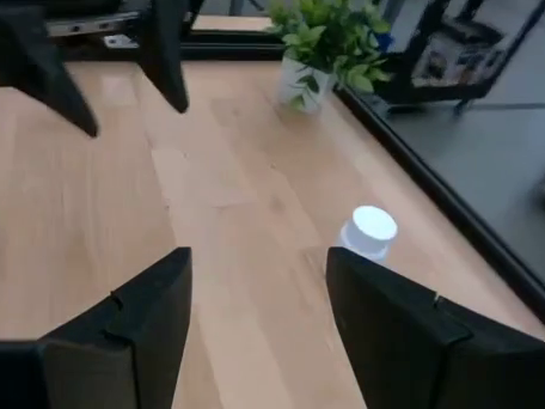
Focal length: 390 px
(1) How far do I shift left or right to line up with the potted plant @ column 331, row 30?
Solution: 12.0 cm right
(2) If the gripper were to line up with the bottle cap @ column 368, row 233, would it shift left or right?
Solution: right
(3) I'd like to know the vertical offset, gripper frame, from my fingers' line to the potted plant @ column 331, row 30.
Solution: 7.7 cm up
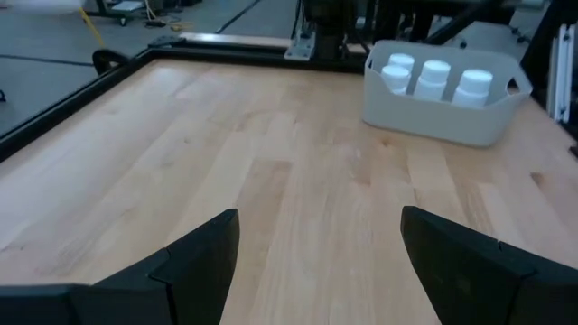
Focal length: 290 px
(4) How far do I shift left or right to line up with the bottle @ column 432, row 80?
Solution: 18.4 cm right
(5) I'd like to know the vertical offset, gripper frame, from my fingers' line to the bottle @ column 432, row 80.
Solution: 2.9 cm up
